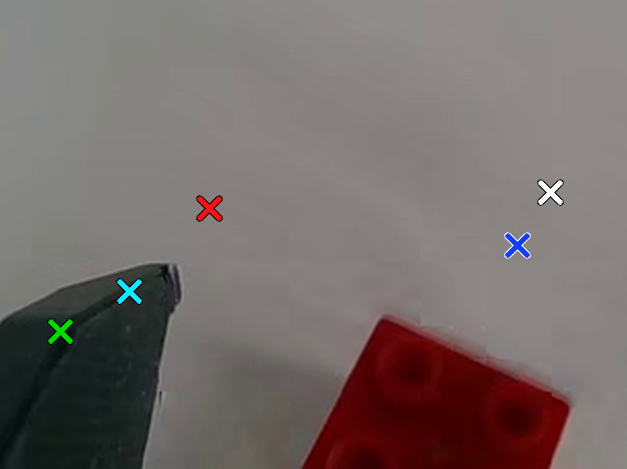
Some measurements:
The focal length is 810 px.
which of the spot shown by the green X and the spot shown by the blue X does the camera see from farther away spot shown by the blue X
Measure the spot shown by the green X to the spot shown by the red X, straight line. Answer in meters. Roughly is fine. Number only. 0.09
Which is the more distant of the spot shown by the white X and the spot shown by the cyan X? spot shown by the white X
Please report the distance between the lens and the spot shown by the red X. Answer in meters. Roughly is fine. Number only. 0.16
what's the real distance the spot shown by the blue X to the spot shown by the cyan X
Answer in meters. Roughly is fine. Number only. 0.09
